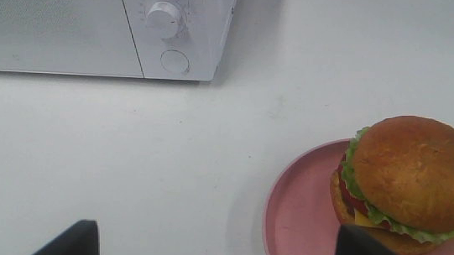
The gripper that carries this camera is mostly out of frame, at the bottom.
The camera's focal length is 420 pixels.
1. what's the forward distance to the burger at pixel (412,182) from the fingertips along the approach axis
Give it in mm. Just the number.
178
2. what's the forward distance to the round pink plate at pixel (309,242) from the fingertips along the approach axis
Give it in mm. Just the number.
226
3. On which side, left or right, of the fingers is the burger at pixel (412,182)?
right
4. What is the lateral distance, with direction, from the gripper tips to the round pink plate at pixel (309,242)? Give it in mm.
right 86
